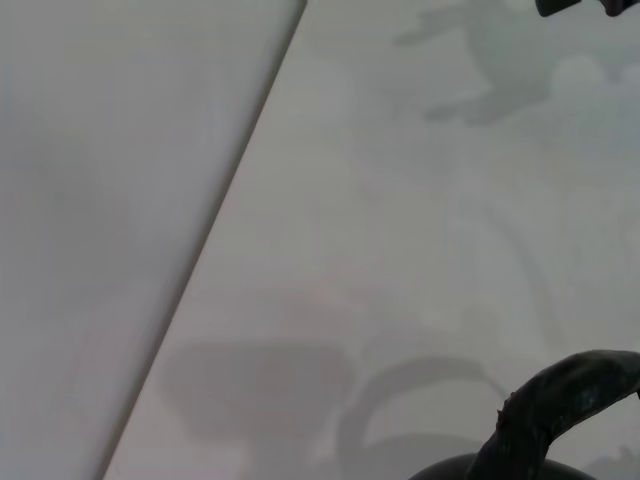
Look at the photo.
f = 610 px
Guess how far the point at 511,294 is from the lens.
Around 35.8 centimeters

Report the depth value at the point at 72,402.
Around 32.3 centimeters

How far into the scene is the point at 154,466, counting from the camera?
Around 35.6 centimeters

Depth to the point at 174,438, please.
Around 36.1 centimeters

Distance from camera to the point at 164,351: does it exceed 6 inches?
Yep

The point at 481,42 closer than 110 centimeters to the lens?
Yep

